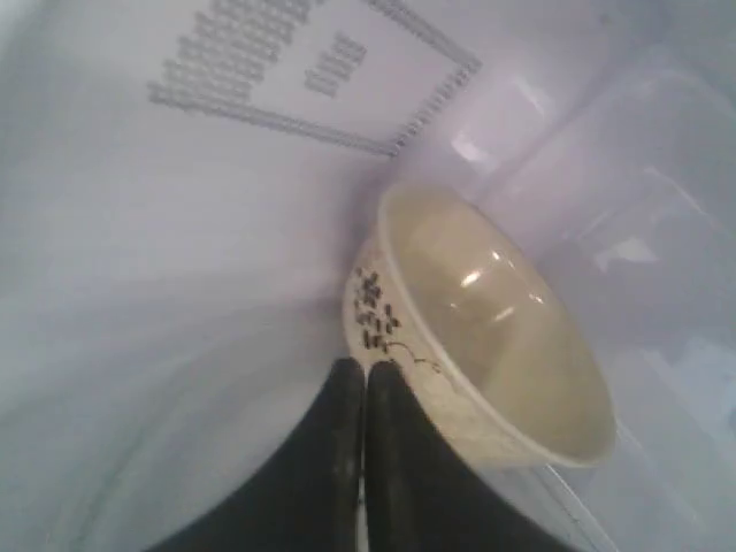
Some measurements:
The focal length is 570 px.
1. I'd like to know the distance between point 104,161 and point 551,229. Report lengths in mm. Roughly is fine.
231
2. What is the distance between the camera and point 351,480 (mm)? Roughly is fine.
74
3. Camera-to-point 298,470 range (mm)? Roughly is fine.
76
4. Compute the depth of point 436,288 in camera coordinates. Report lengths in mm. Roughly is fine.
305
5. Work out whether point 342,477 or point 551,229 is the more distant one.
point 551,229
6. What depth would a depth sensor at the camera report for point 446,170 (mm)? Roughly is fine.
280
7. What's the as-the-crow-flies distance from point 436,288 to point 298,470 (mm)? Roughly is fine.
235
